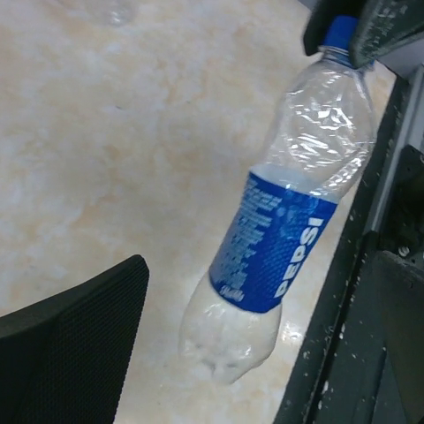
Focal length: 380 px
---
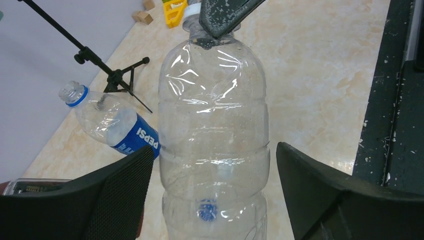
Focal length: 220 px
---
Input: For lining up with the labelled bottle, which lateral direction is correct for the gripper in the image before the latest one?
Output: right
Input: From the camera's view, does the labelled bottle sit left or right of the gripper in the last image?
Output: left
